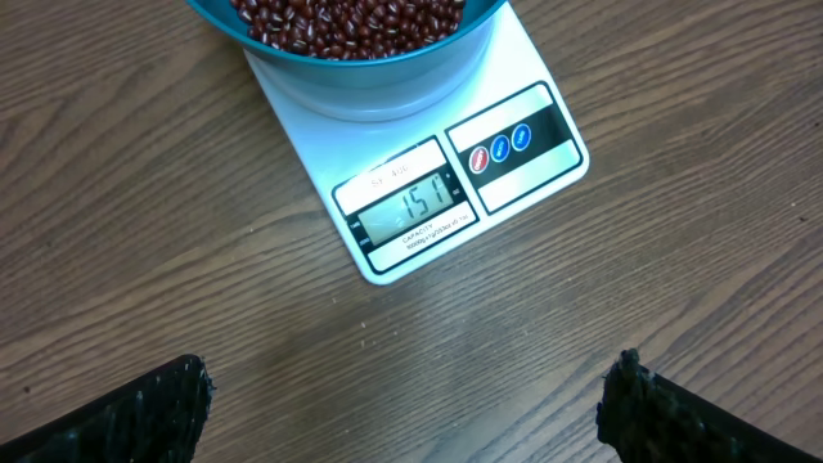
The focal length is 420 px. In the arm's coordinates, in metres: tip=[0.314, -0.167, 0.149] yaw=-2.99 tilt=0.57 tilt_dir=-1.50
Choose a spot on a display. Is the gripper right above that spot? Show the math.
Display: pixel (421, 199)
Where the gripper would land: (397, 319)
Gap right in the picture ≈ 0.013 m
Gap up in the picture ≈ 0.069 m
Picture right, in the arm's axes = (cos(yaw), sin(yaw)) = (cos(-2.99), sin(-2.99)) = (-0.989, -0.151)
Picture up, in the arm's axes = (-sin(yaw), cos(yaw)) = (0.151, -0.989)
Move = gap right × picture right + gap up × picture up = 0.013 × (-0.989, -0.151) + 0.069 × (0.151, -0.989) = (-0.002, -0.070) m
Target = tip + move = (0.314, -0.167) + (-0.002, -0.070) = (0.312, -0.237) m
Distance to move = √((-0.002)² + (-0.070)²) = 0.070 m
Lined up (within 0.02 m)? 0.070 ≥ 0.02, so no
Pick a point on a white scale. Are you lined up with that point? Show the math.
White scale: pixel (432, 154)
Where the gripper would land: (397, 319)
Gap right in the picture ≈ 0.018 m
Gap up in the picture ≈ 0.093 m
Picture right, in the arm's axes = (cos(yaw), sin(yaw)) = (cos(-2.99), sin(-2.99)) = (-0.989, -0.151)
Picture up, in the arm's axes = (-sin(yaw), cos(yaw)) = (0.151, -0.989)
Move = gap right × picture right + gap up × picture up = 0.018 × (-0.989, -0.151) + 0.093 × (0.151, -0.989) = (-0.004, -0.095) m
Target = tip + move = (0.314, -0.167) + (-0.004, -0.095) = (0.310, -0.262) m
Distance to move = √((-0.004)² + (-0.095)²) = 0.095 m
Lined up (within 0.02 m)? 0.095 ≥ 0.02, so no
